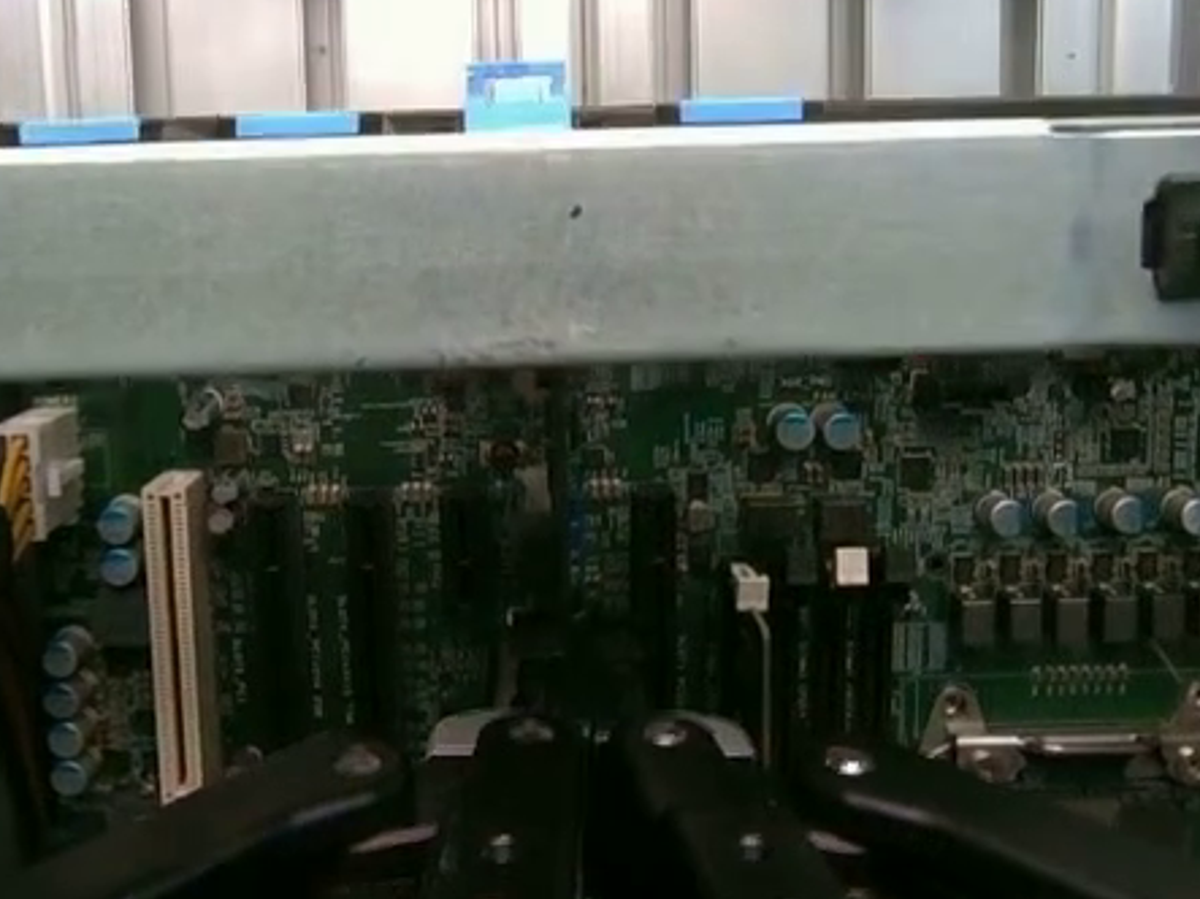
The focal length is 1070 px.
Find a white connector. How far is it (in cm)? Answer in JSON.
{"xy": [31, 456], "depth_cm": 20.9}
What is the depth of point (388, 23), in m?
0.242
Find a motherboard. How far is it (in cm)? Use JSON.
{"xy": [995, 564], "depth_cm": 23.4}
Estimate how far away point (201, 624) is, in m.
0.227
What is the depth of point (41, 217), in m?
0.077
